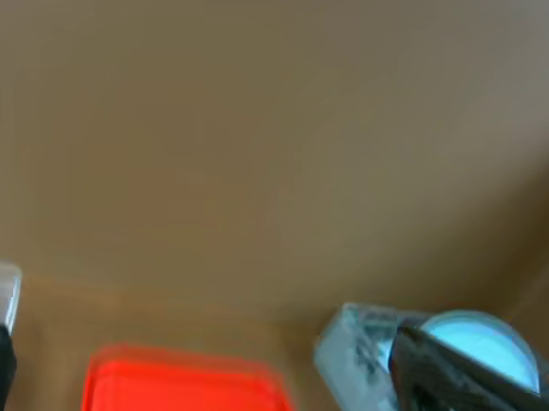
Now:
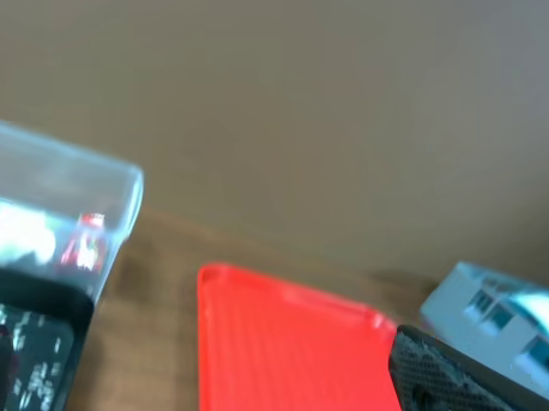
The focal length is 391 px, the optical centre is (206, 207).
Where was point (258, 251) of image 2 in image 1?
[157, 315]
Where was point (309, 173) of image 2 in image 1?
[201, 239]
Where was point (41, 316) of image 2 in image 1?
out of view
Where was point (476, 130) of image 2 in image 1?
[356, 188]
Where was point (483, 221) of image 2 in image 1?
[368, 262]
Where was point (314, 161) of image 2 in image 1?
[205, 229]
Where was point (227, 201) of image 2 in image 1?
[121, 272]
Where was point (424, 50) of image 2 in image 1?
[301, 125]
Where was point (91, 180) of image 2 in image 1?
out of view
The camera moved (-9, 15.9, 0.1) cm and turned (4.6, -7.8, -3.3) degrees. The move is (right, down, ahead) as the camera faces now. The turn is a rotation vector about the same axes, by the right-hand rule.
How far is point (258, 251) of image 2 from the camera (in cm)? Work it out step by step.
Same point in image 1: (157, 315)
Lens distortion: small
With the camera's turn undone = (157, 315) rotated by (-4.6, 7.8, 3.3) degrees = (203, 347)
Shift in y = 347 - 251 = 96 px
Pixels from centre = 347 - 207 = 140 px
Depth = (focal length · move down - pixels from centre · move ahead) / shift = (391 · 15.9 - 140 · 0.1) / 96 = (6216.9 - 14) / 96 = 6202.9 / 96 = 64.6 cm
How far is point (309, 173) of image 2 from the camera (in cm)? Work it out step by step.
Same point in image 1: (201, 239)
Lens distortion: small
With the camera's turn undone = (201, 239) rotated by (-4.6, 7.8, 3.3) degrees = (252, 272)
Shift in y = 272 - 173 = 99 px
Pixels from centre = 272 - 207 = 65 px
Depth = (focal length · move down - pixels from centre · move ahead) / shift = (391 · 15.9 - 65 · 0.1) / 99 = (6216.9 - 6.5) / 99 = 6210.4 / 99 = 62.7 cm
